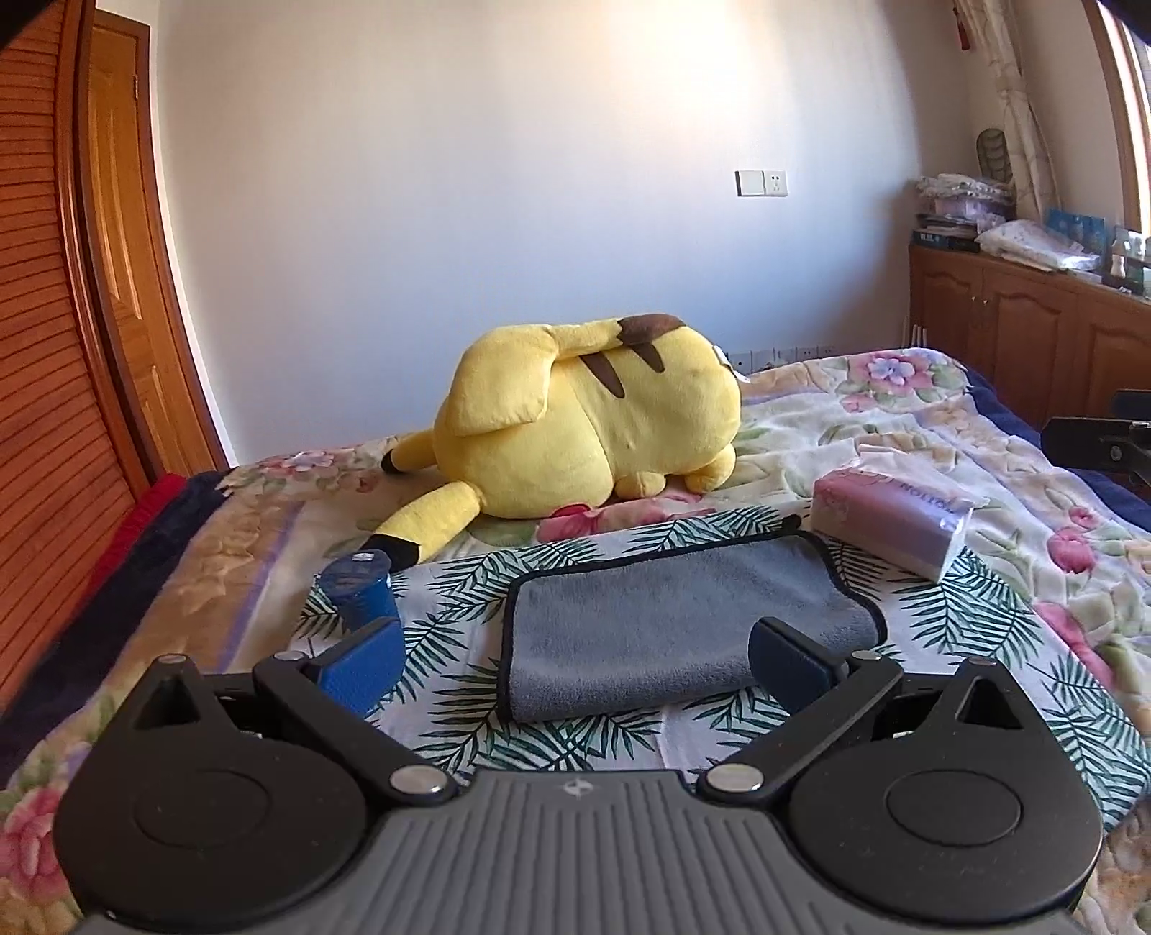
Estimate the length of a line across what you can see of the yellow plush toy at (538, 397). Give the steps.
Physical size ≈ 21.6 cm
Endpoints: (521, 325), (565, 507)
Size in pixels = √((565 − 521)² + (507 − 325)²) = 187 px
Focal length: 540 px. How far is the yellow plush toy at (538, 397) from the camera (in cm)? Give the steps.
Distance = focal length × physical size ÷ size in pixels = 540 × 21.6 ÷ 187 = 62.4 cm
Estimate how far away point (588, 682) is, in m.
0.350
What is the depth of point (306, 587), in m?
0.537
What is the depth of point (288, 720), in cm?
7.4
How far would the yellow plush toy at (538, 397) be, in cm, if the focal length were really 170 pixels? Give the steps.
Distance = focal length × physical size ÷ size in pixels = 170 × 21.6 ÷ 187 = 19.6 cm
